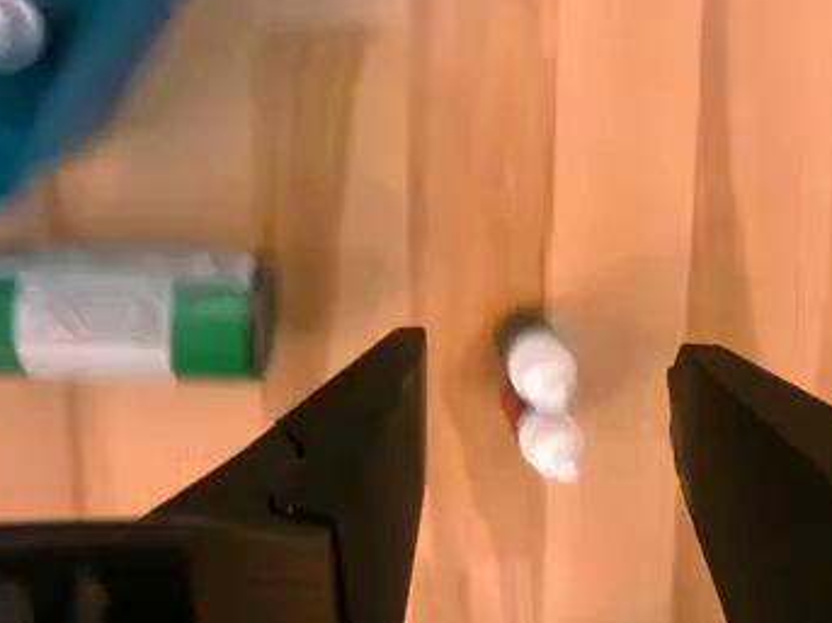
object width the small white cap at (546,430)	1.7 centimeters
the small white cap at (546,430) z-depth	20.9 centimeters
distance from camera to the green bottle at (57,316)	19.1 centimeters
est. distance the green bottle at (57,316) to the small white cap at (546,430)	12.7 centimeters
